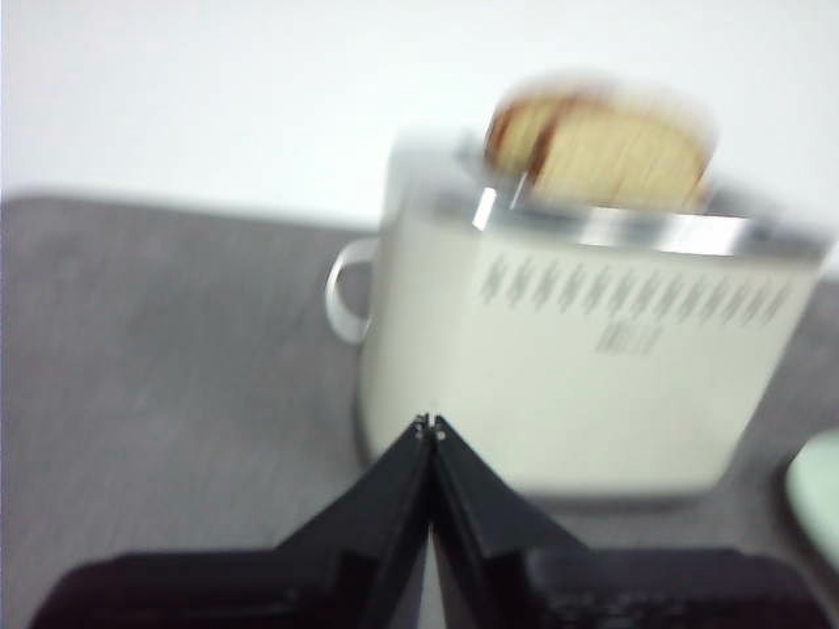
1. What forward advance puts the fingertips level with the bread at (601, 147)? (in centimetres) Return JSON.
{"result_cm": 21.3}
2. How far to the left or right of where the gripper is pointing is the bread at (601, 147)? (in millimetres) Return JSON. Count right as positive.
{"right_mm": 91}
